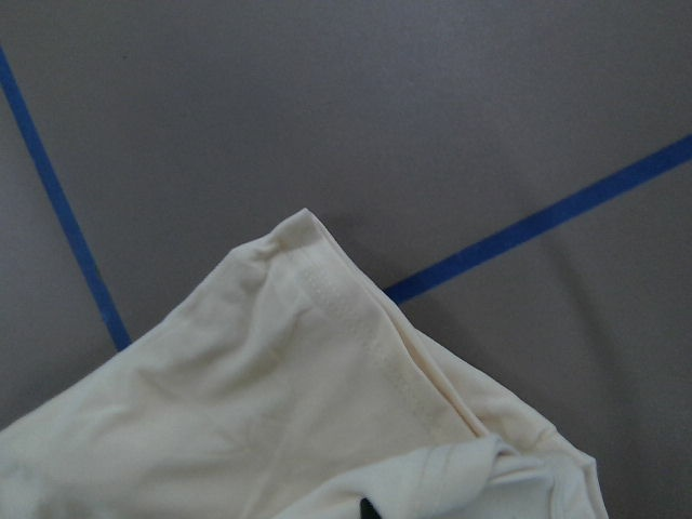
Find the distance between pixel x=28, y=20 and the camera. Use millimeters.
297
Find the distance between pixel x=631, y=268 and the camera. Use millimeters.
227
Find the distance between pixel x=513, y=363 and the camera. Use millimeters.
236
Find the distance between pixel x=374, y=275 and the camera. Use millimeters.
250
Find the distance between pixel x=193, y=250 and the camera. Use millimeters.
269
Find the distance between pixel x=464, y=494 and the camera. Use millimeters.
188
